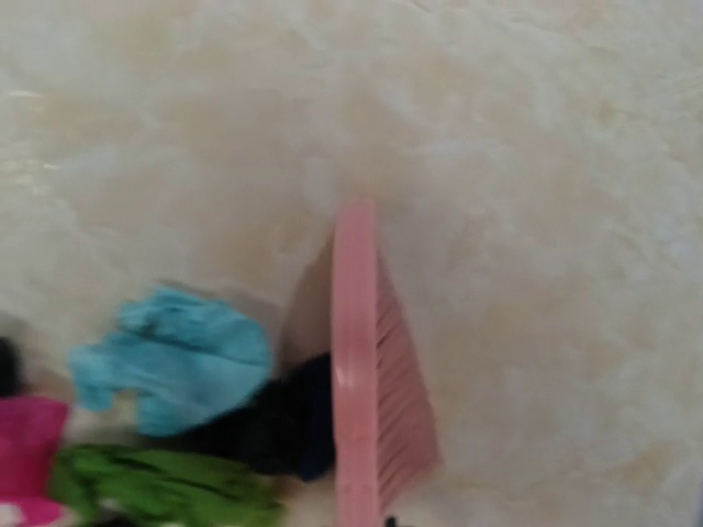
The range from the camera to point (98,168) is 0.184 m.
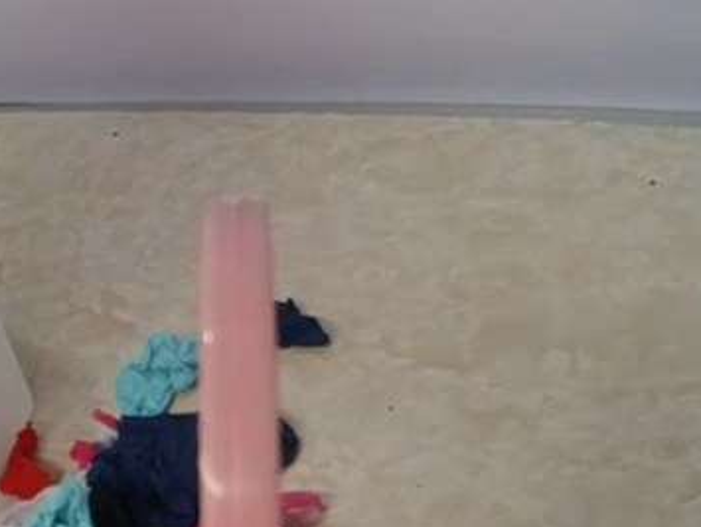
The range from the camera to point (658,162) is 0.579 m.
